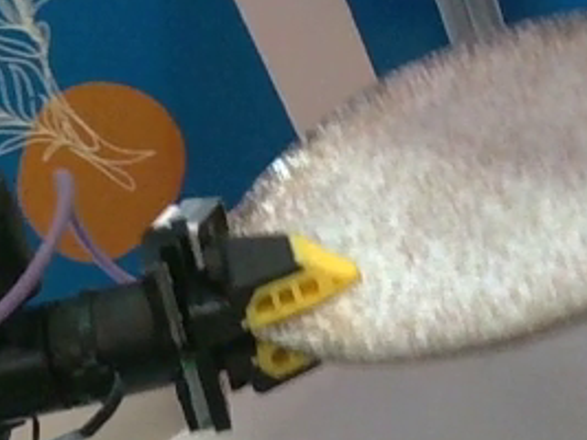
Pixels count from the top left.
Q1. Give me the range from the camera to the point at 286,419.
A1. Its depth is about 766 mm.

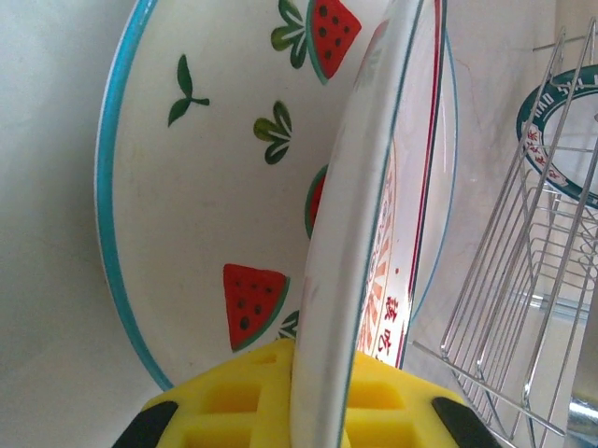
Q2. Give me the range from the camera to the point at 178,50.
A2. Its depth is about 106 mm.

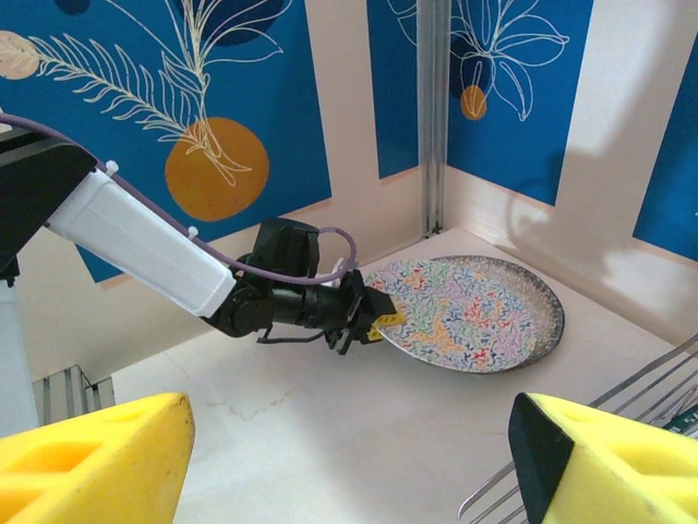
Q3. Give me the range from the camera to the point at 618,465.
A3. Its depth is about 62 mm.

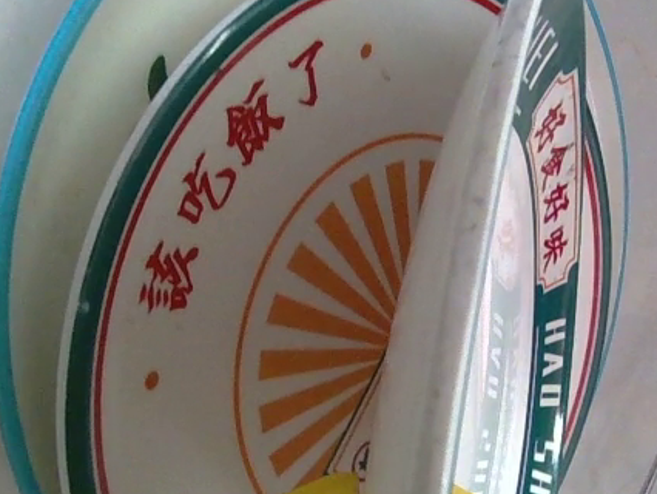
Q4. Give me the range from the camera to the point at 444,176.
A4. Its depth is about 72 mm.

